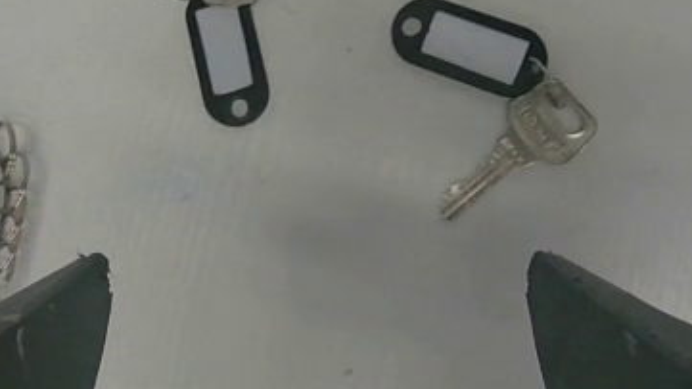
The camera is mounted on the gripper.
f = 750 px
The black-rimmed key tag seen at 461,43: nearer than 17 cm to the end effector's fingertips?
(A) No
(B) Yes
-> (B)
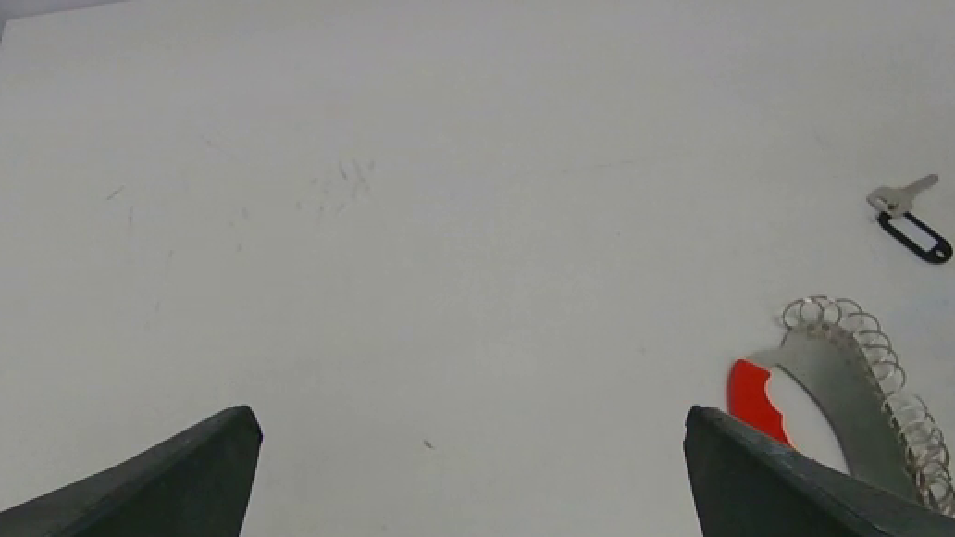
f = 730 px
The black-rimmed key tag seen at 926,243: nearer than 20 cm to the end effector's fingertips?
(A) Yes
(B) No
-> (B)
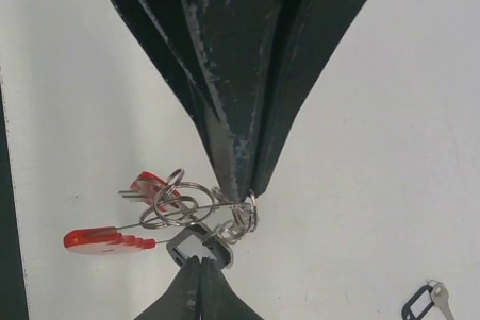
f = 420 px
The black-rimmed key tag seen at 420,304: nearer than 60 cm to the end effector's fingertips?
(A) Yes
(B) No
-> (A)
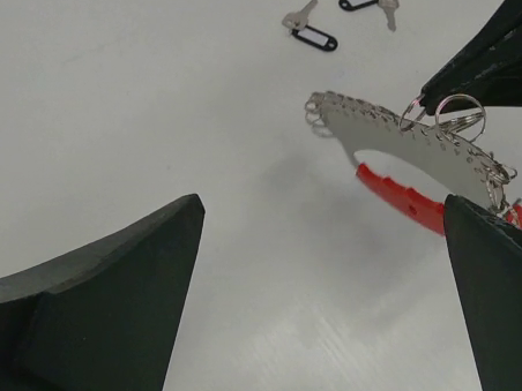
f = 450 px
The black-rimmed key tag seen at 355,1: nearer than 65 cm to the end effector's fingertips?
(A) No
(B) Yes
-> (B)
